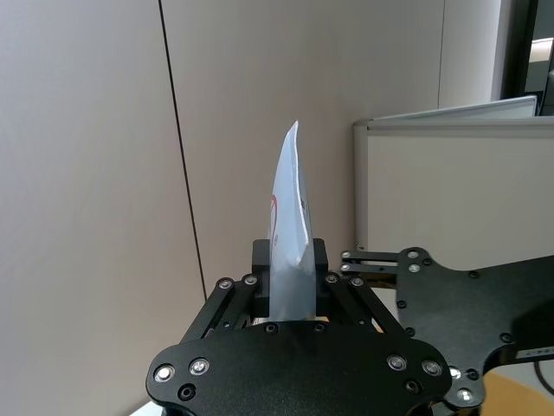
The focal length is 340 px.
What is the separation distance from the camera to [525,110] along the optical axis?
119.2cm

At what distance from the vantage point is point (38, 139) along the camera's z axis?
35.6 centimetres

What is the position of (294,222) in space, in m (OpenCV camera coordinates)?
(0.008, 0.006, 0.148)

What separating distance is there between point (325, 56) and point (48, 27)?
0.483 metres

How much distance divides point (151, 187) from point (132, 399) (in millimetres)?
310

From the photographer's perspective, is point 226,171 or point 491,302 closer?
point 491,302

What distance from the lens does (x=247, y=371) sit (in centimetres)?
10.8

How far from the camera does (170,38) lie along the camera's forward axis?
442 millimetres

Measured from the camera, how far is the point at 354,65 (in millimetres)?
749

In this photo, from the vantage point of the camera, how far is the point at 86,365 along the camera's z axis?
0.424 meters

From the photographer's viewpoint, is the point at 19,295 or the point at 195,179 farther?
the point at 195,179

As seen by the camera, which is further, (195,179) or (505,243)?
(505,243)

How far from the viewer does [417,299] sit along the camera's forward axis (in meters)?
0.160

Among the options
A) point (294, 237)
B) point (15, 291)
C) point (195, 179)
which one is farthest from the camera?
point (195, 179)

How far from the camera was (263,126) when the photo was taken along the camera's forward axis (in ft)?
1.939

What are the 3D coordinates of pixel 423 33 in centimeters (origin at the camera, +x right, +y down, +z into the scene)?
(41.7, -49.7, 95.4)

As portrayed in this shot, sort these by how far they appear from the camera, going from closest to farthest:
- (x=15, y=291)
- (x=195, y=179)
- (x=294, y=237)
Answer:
1. (x=294, y=237)
2. (x=15, y=291)
3. (x=195, y=179)

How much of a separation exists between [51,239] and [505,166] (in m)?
0.707

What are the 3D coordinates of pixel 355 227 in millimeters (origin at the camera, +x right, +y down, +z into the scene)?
(204, 47, 882)

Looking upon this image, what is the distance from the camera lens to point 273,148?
616 mm

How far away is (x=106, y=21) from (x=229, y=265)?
1.286 feet

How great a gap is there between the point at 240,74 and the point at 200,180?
18.0 centimetres
